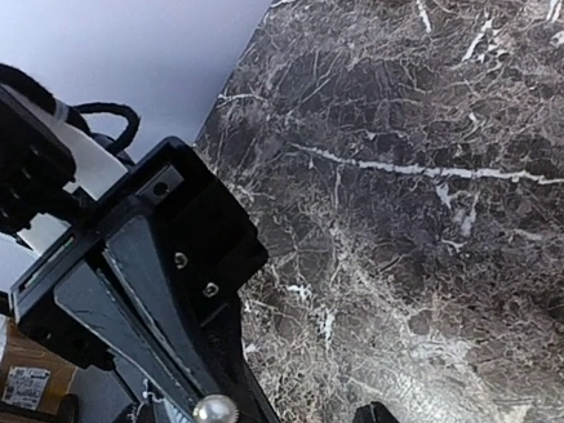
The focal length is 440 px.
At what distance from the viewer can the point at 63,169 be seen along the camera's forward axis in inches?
4.98

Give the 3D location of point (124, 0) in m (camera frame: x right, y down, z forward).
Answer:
(-0.232, -0.316, 0.580)

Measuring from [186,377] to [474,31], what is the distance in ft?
0.992

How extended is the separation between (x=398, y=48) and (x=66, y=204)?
1.007 ft

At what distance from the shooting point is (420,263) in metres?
0.269

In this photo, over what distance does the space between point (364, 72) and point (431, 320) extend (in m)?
0.234

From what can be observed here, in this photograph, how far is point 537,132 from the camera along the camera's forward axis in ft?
0.751

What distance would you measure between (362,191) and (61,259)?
0.774 feet

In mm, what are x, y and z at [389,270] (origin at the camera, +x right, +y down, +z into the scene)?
(71, 39, 288)

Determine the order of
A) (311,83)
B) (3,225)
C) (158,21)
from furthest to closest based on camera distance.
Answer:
(158,21)
(311,83)
(3,225)

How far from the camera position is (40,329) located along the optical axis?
15.0 cm

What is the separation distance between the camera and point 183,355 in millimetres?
122

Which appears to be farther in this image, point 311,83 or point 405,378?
point 311,83

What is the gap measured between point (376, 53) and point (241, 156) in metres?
0.207

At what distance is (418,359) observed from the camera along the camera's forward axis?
24.4 centimetres

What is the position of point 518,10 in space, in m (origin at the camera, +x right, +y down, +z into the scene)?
(0.170, -0.140, 0.262)

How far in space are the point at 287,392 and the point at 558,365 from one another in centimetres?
20.1

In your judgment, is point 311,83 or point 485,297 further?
point 311,83

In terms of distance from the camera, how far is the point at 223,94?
639mm

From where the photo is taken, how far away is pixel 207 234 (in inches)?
7.01

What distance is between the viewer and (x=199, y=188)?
173mm

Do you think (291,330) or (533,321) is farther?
(291,330)

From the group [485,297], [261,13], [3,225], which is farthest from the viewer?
[261,13]
